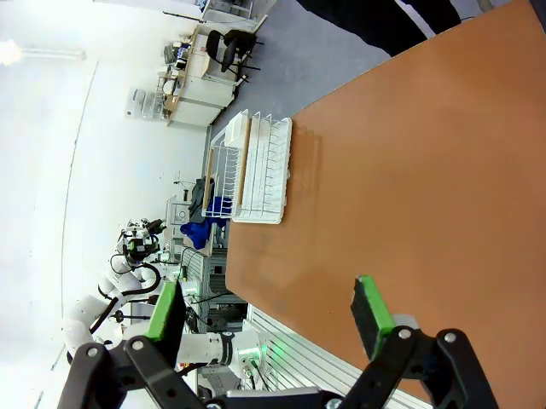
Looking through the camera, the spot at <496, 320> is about 30.9 cm away.
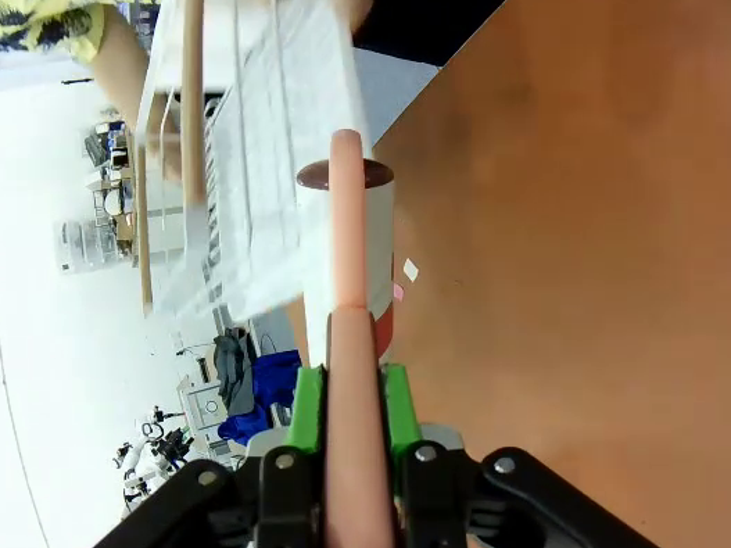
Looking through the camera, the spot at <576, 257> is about 43.0 cm away.
